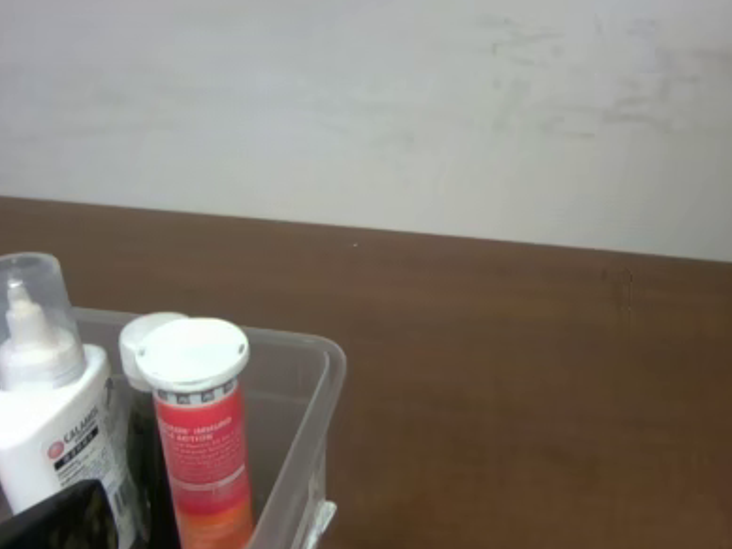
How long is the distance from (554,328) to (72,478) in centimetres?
34.9

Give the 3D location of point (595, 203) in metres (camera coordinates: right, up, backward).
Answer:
(0.227, 0.070, -0.588)

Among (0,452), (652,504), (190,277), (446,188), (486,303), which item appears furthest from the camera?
(446,188)

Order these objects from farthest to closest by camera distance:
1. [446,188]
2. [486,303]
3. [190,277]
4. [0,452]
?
[446,188]
[190,277]
[486,303]
[0,452]

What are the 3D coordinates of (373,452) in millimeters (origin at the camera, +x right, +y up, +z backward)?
(5, -102, -348)

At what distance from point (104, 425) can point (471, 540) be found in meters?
0.18

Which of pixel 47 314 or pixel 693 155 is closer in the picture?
pixel 47 314

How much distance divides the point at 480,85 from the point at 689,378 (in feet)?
1.03

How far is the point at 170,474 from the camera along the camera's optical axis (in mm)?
211

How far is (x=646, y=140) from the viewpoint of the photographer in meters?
0.55

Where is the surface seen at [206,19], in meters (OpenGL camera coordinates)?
(-0.149, 0.239, -0.589)

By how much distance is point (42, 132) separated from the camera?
67.9 cm

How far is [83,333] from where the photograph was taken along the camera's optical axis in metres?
0.29

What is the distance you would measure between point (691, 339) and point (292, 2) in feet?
1.48

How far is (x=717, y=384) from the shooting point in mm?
405

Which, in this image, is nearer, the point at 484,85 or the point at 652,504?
the point at 652,504

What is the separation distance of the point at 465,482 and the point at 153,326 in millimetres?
184

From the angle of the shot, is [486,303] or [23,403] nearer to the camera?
[23,403]

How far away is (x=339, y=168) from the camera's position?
0.63 m

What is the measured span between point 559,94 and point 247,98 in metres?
0.30

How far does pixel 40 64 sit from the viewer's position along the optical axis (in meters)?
0.65

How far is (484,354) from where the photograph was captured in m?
0.44

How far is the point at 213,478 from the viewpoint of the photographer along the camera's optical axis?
0.21m
